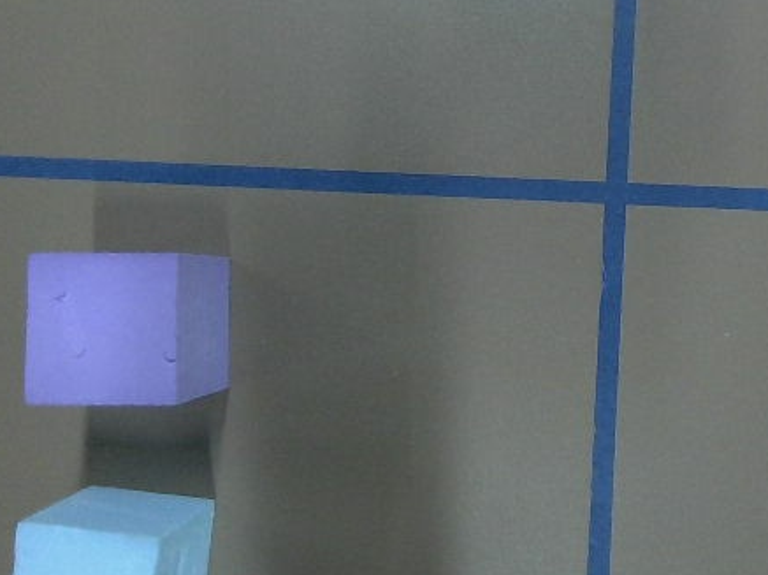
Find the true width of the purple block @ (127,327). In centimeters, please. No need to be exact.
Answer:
8
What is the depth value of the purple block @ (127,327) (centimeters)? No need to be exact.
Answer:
33
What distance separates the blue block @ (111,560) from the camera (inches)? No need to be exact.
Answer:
13
